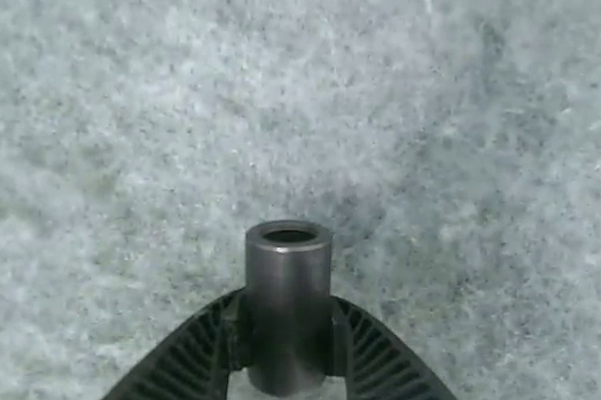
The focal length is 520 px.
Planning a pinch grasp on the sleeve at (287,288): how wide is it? approximately 1.9 cm
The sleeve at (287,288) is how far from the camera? approximately 11.0 cm
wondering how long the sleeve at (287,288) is approximately 4.0 cm
